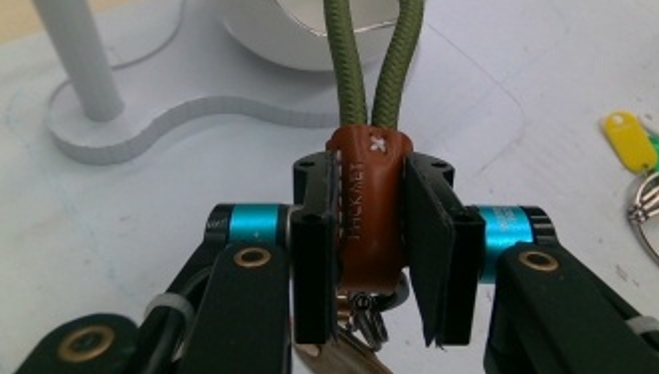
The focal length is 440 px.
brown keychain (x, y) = (368, 215)
